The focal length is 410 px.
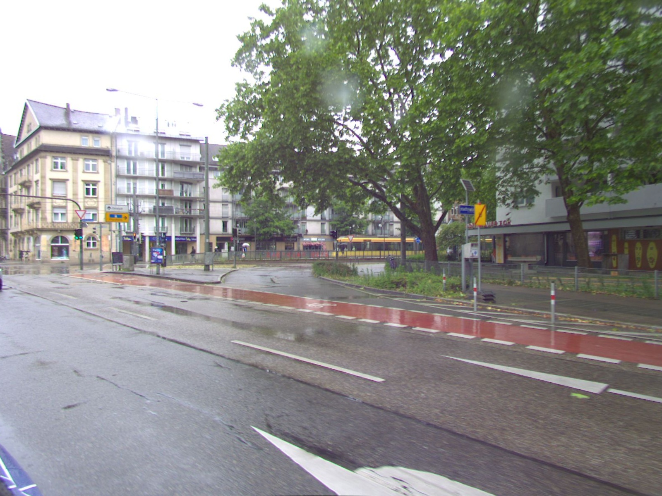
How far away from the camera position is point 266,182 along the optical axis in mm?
24500

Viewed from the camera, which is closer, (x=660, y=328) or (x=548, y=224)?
(x=660, y=328)

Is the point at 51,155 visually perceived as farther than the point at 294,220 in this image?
No

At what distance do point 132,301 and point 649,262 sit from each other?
29253 millimetres

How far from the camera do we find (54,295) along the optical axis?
1428 centimetres

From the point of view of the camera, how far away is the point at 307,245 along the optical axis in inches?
3003

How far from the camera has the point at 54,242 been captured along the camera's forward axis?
6648 centimetres

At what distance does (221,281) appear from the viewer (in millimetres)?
21588

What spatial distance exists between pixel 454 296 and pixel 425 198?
16.9 metres

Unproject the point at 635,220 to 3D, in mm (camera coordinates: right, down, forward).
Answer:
(18204, -1565, 25107)

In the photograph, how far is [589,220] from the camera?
97.3ft

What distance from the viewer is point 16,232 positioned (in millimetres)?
63321

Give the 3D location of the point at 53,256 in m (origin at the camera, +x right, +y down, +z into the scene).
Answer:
(-39.27, 1.24, 57.40)

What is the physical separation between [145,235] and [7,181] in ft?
106

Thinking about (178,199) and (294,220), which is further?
(294,220)

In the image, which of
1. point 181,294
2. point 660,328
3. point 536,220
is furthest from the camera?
point 536,220

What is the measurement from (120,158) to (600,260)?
199ft

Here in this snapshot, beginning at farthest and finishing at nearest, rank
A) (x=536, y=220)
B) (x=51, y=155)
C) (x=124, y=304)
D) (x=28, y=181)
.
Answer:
(x=28, y=181) > (x=51, y=155) > (x=536, y=220) > (x=124, y=304)

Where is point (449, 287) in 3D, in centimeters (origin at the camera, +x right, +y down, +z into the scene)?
(399, 131, 1400)

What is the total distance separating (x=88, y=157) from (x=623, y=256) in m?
63.5

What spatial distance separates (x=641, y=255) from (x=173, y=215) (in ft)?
188

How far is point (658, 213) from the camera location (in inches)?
1012

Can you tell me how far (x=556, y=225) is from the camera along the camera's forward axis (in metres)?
29.9
